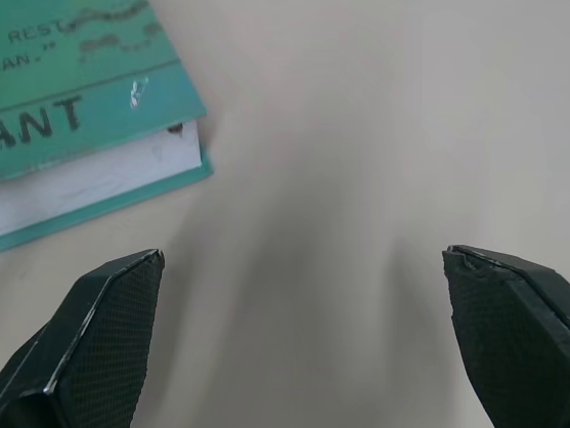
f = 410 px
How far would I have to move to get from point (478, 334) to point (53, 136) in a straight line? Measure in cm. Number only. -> 11.9
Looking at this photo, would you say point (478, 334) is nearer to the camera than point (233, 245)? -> yes
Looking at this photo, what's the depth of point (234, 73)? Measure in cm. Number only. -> 16.6
